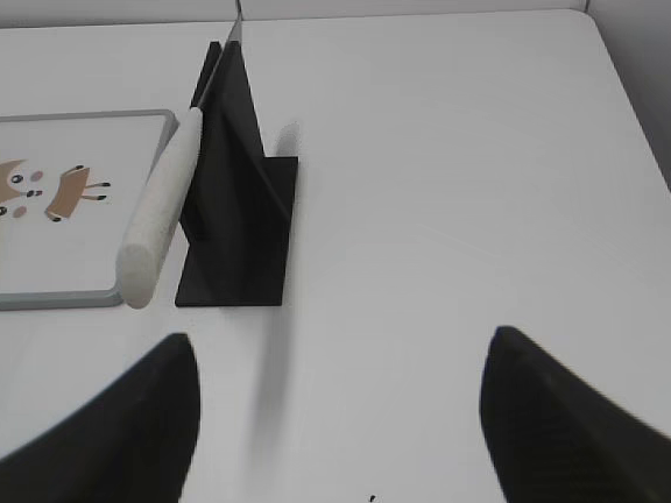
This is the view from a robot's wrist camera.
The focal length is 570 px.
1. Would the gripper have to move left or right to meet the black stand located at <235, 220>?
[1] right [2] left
2
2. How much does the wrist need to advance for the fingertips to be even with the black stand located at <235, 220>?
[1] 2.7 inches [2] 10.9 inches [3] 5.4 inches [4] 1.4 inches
2
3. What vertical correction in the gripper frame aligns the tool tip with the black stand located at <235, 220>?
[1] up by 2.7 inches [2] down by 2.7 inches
2
